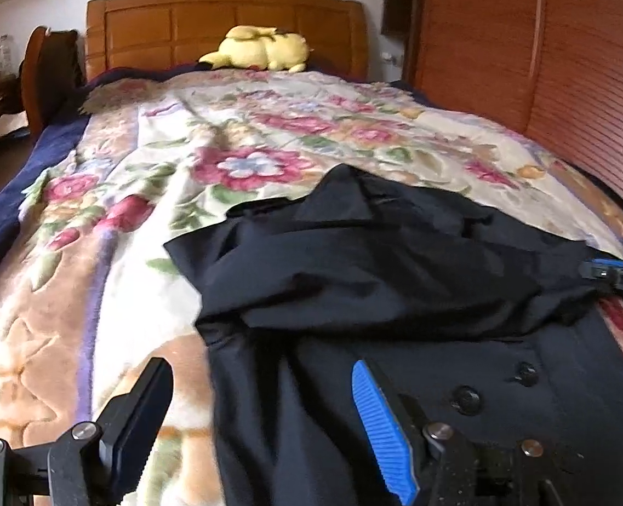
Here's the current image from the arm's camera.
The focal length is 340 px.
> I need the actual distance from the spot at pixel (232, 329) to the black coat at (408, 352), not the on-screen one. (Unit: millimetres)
The distance is about 131 millimetres.
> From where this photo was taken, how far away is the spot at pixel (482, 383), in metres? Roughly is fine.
About 0.22 metres from the camera.
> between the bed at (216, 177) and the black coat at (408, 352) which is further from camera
The bed sits farther back.
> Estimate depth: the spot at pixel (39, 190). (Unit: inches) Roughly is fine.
Estimated at 16 inches.
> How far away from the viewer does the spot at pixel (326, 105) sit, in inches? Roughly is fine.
About 40 inches.
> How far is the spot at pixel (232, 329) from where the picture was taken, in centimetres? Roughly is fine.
The spot at pixel (232, 329) sits about 21 centimetres away.
